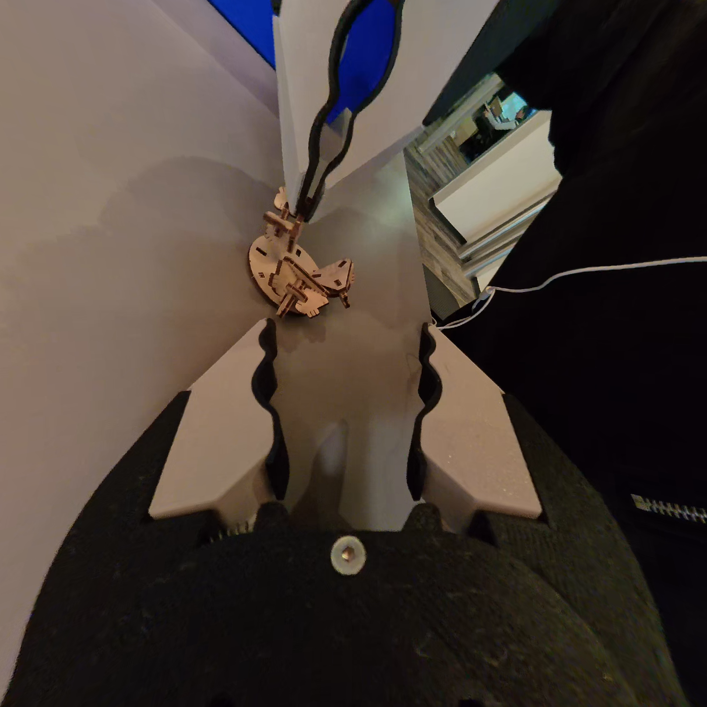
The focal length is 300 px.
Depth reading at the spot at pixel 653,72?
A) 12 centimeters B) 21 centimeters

B) 21 centimeters

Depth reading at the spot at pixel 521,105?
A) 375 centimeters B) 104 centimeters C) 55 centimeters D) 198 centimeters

A) 375 centimeters

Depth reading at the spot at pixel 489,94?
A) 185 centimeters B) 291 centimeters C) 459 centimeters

B) 291 centimeters

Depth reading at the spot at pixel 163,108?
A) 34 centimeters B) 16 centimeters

B) 16 centimeters

